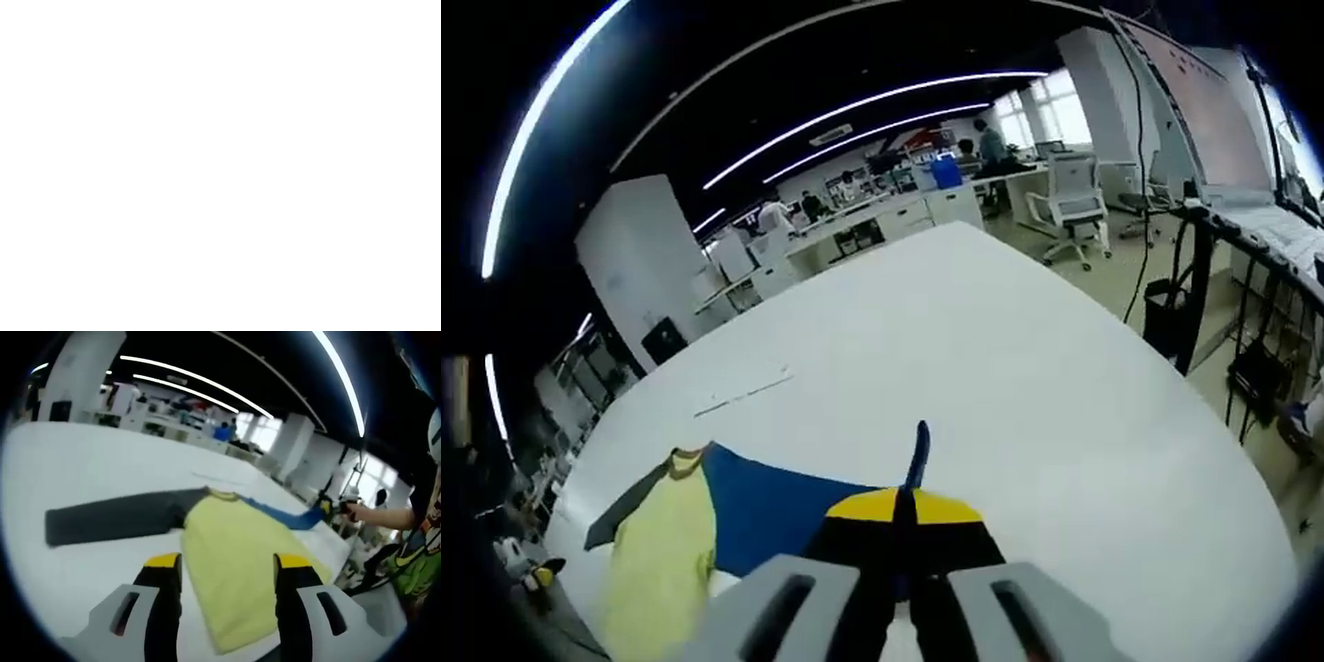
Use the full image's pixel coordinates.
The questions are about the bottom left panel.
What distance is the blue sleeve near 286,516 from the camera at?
560 millimeters, roughly.
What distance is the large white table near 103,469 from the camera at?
314 millimeters, roughly.
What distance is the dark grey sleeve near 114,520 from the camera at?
204 millimeters, roughly.
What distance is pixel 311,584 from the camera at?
61 millimeters, roughly.
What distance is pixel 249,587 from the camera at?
208 millimeters, roughly.
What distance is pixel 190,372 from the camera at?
3487 millimeters, roughly.
